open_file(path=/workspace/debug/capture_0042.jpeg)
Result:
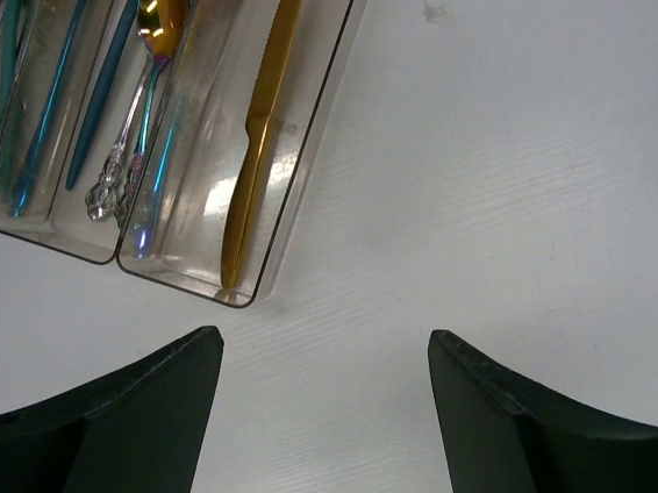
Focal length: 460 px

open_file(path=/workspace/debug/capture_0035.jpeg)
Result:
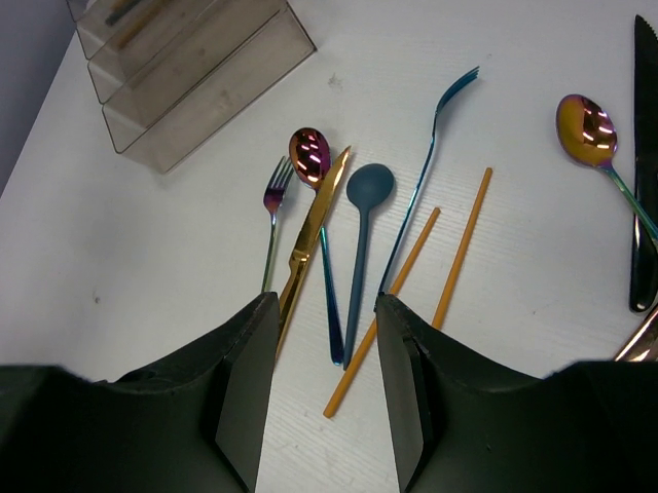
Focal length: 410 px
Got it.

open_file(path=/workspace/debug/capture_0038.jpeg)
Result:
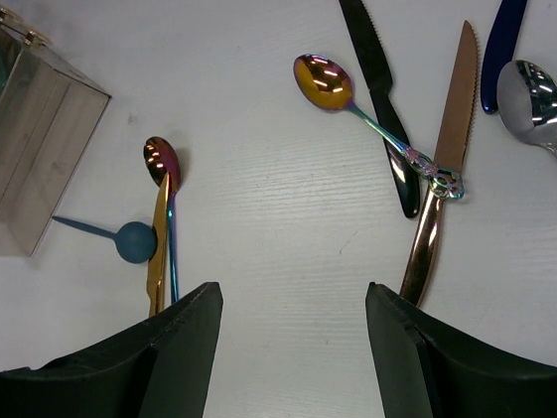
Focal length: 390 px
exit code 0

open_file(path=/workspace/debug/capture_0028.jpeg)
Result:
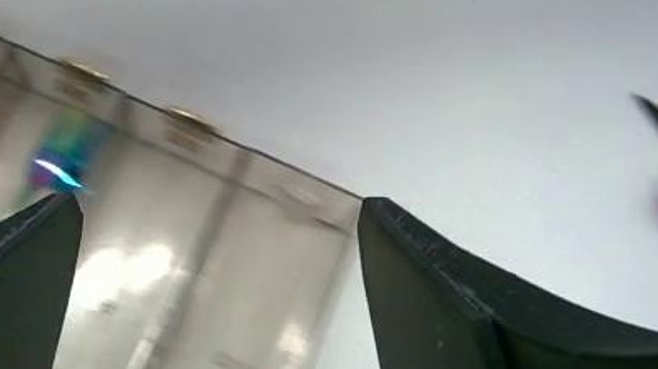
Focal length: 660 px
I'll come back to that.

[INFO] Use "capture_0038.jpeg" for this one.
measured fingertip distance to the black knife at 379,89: 8 inches
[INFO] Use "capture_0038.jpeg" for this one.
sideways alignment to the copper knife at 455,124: right by 4 inches
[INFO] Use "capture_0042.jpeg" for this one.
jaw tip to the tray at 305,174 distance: 7 inches
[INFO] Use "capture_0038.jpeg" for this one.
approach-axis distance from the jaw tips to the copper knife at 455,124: 6 inches
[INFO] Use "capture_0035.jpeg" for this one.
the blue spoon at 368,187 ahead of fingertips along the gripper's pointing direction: 7 inches
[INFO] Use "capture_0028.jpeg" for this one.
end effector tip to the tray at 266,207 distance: 12 inches
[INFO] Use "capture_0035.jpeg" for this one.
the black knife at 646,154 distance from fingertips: 10 inches
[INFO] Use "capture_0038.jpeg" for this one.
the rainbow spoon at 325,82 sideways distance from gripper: right by 1 inch
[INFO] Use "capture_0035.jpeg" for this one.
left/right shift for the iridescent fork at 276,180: left by 2 inches
